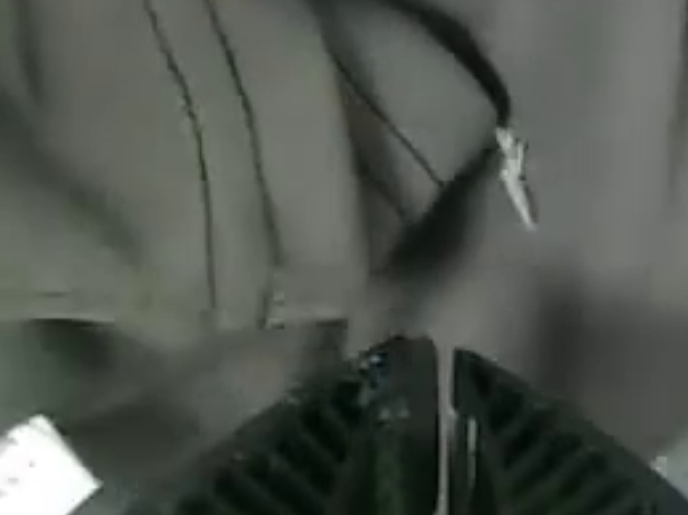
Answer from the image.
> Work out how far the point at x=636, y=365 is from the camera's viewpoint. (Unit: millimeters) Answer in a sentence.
Looking through the camera, the point at x=636, y=365 is about 171mm away.
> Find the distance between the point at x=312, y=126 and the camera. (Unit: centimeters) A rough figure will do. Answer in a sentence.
The point at x=312, y=126 has a depth from the camera of 15cm.
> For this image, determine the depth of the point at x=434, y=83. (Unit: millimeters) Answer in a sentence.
Looking through the camera, the point at x=434, y=83 is about 161mm away.
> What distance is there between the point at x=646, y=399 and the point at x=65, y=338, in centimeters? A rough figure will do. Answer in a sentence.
The distance separating the point at x=646, y=399 and the point at x=65, y=338 is roughly 8cm.
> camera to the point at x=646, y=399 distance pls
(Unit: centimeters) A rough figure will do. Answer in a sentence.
Measured from the camera, the point at x=646, y=399 is 17cm away.
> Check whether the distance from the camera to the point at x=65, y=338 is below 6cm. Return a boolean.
false
